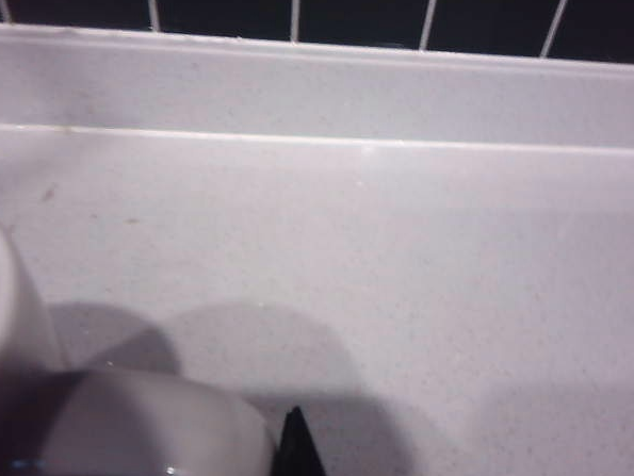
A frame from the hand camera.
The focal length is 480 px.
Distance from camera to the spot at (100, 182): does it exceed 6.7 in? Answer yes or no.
yes
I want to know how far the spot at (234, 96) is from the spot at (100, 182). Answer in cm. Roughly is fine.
Approximately 9 cm.
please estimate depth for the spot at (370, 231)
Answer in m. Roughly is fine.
0.25 m, roughly.
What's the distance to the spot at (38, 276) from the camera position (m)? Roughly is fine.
Around 0.20 m.
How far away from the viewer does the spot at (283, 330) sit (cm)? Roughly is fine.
It's roughly 19 cm from the lens.
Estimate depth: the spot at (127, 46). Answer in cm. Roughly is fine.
The depth is 27 cm.
